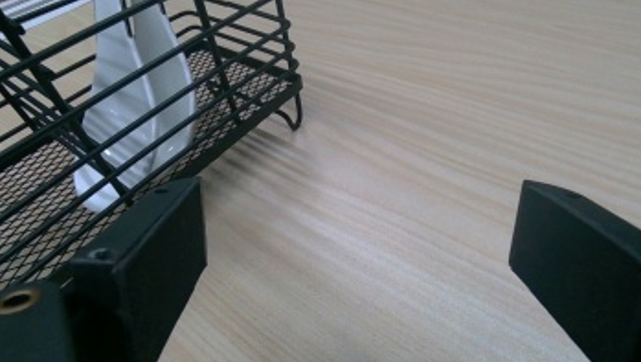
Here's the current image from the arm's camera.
The spot at pixel (x=568, y=155) appears at a camera distance of 8 inches.
Between the spot at pixel (x=24, y=313) and the spot at pixel (x=351, y=344), the greater distance from the camera belongs to the spot at pixel (x=351, y=344).
Seen from the camera, the spot at pixel (x=107, y=111) lies at a depth of 6 inches.
The 3D distance between the spot at pixel (x=107, y=111) and the spot at pixel (x=568, y=155) comes to 8 inches.
In camera coordinates, the spot at pixel (x=542, y=285) has a depth of 3 inches.
From the viewpoint of this photo, the spot at pixel (x=314, y=111) is 9 inches away.
